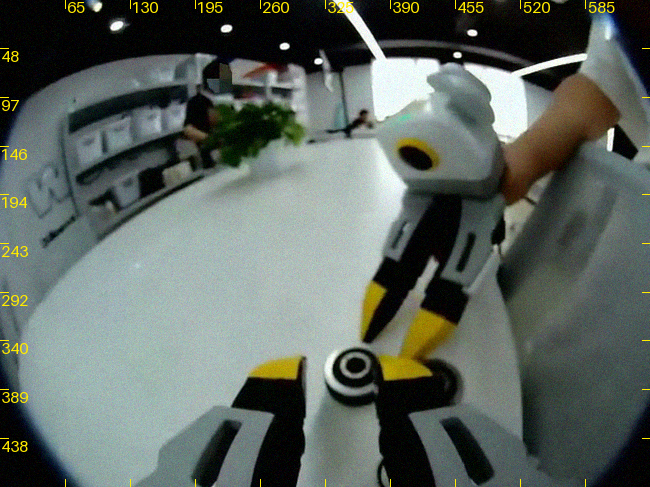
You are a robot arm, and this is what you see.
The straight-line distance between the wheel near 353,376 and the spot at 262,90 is 380 centimeters.
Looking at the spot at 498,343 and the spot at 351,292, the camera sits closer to the spot at 498,343.
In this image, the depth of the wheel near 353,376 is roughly 12 centimeters.
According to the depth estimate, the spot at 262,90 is 281 centimeters from the camera.
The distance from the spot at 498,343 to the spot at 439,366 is 7 centimeters.
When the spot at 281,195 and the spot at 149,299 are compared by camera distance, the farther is the spot at 281,195.
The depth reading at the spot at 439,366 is 11 centimeters.
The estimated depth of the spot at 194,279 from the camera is 27 centimeters.
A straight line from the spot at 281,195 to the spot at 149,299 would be 38 centimeters long.
